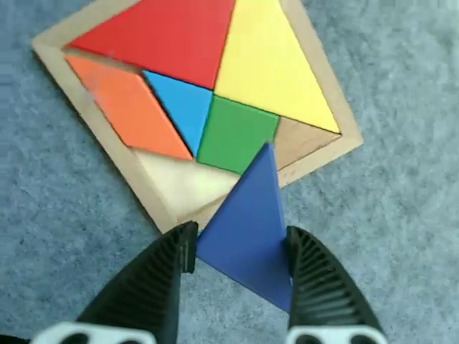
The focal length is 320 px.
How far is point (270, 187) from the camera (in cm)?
12.0
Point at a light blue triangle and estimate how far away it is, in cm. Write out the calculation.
Position in the image: (185, 100)
Edge pixels: (168, 114), (208, 90)
Size in the image = sqrt((208 - 168)^2 + (114 - 90)^2) = 47 px
Real size ≈ 2.3 cm
Distance = focal length * real size / size in the image = 320 * 2.3 / 47 = 15.7 cm
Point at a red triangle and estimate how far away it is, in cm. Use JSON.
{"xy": [173, 39], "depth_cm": 15.2}
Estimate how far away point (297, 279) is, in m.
0.096
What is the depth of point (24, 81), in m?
0.159
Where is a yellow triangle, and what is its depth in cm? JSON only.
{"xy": [265, 73], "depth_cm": 16.0}
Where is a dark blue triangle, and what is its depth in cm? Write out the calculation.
Position in the image: (241, 241)
Edge pixels: (201, 235), (285, 226)
Size in the image = sqrt((285 - 201)^2 + (235 - 226)^2) = 84 px
Real size ≈ 3.2 cm
Distance = focal length * real size / size in the image = 320 * 3.2 / 84 = 12.2 cm
